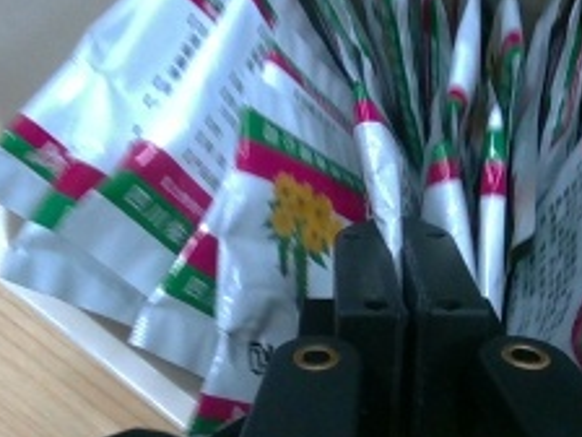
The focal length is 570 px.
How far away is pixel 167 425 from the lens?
6.47 inches

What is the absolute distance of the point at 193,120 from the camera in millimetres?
112

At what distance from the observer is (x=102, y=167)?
0.108 metres

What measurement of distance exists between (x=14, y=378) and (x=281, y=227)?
0.105 m

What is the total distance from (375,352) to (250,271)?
44 millimetres

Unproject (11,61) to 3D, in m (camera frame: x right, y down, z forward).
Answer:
(-0.055, -0.031, 0.118)

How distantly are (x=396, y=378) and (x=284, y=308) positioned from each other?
2.9 centimetres

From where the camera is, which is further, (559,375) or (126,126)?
(126,126)

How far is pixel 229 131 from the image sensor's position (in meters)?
0.117

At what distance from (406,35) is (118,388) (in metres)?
0.128

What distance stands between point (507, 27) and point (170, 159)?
80 mm

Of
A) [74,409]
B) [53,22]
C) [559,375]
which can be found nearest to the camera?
[559,375]

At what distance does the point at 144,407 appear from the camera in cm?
16.7

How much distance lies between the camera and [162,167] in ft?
0.355

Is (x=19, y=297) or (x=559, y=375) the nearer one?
(x=559, y=375)

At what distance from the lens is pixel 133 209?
0.354 feet

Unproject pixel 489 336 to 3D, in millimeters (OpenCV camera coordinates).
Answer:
(27, 16, 75)

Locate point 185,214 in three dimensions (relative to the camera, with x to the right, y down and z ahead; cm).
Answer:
(-2.0, -0.1, 11.1)

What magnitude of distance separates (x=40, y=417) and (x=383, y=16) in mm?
141

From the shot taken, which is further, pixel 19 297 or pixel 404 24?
pixel 19 297

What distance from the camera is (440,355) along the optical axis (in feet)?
0.249

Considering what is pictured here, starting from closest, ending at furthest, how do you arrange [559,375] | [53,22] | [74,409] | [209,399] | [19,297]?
1. [559,375]
2. [209,399]
3. [53,22]
4. [74,409]
5. [19,297]

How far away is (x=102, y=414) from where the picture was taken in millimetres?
165
